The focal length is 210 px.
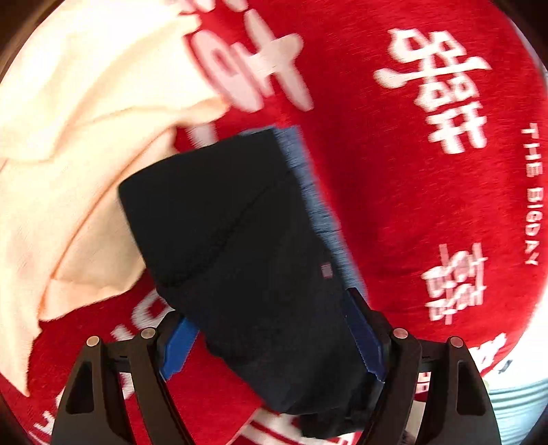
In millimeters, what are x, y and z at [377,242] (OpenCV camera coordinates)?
(158, 15, 304)

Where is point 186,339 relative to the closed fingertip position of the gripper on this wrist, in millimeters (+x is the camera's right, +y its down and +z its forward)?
(-42, 16, -45)

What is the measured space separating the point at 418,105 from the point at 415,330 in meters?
0.423

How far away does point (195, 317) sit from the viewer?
9.4 centimetres

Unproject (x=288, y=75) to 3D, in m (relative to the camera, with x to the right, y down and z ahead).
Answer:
(0.017, -0.215, 0.230)

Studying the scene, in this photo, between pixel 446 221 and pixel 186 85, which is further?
pixel 446 221

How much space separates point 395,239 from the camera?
0.940 ft

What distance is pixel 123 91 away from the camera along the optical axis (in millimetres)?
74

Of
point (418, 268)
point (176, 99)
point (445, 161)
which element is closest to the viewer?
point (176, 99)

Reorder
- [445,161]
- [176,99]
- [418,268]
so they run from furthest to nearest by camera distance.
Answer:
[418,268], [445,161], [176,99]

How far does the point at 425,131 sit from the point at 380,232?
0.164 m

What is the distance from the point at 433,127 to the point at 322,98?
0.155 meters

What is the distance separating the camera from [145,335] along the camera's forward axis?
0.067 meters

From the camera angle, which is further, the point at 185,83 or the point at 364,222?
the point at 364,222

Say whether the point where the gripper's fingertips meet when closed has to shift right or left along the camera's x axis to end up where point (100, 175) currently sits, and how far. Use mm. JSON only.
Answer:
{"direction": "left", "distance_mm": 76}

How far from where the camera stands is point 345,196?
0.294 metres

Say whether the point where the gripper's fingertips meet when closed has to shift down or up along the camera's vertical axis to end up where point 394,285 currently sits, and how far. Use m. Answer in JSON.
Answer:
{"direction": "down", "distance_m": 0.058}

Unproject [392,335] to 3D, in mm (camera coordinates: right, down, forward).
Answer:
(47, 42, 69)

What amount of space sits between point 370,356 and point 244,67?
0.928ft

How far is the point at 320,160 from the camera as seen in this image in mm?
275

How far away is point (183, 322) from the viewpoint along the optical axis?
8.5 cm

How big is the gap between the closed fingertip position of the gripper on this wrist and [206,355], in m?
0.080

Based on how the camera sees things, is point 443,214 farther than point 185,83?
Yes

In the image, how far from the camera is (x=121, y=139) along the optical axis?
0.245 feet

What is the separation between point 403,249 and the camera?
0.944ft

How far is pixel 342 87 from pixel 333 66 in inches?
1.27

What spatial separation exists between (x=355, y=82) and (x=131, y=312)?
31.6cm
